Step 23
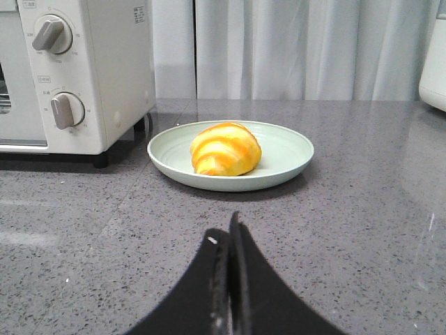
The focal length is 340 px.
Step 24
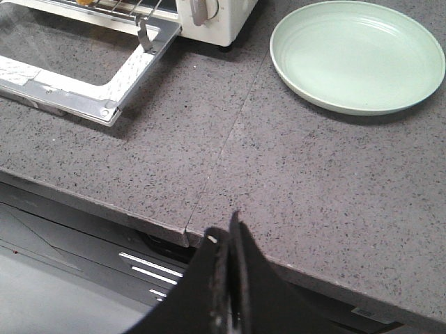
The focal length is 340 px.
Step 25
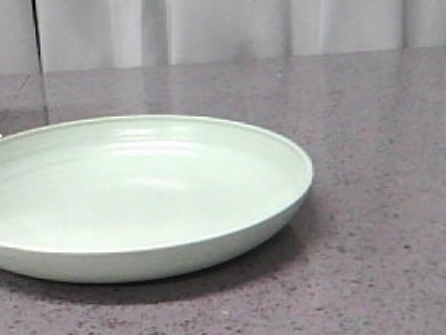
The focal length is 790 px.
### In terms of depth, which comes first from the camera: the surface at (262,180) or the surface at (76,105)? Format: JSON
{"estimate": "surface at (262,180)"}

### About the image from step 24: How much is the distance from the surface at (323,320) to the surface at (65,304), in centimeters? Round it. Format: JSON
{"estimate_cm": 120}

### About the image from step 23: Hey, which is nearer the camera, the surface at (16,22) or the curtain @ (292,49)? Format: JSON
{"estimate": "surface at (16,22)"}

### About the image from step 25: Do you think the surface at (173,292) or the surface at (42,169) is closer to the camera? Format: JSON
{"estimate": "surface at (173,292)"}

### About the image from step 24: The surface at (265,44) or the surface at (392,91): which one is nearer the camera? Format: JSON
{"estimate": "surface at (392,91)"}

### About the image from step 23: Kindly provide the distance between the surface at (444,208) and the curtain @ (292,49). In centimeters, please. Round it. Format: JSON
{"estimate_cm": 47}

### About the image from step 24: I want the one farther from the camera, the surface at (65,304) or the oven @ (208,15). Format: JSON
{"estimate": "surface at (65,304)"}

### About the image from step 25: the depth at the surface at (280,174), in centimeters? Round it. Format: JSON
{"estimate_cm": 43}

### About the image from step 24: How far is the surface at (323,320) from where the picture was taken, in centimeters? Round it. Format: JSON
{"estimate_cm": 6}

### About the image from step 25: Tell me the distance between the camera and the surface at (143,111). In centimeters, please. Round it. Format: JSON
{"estimate_cm": 62}

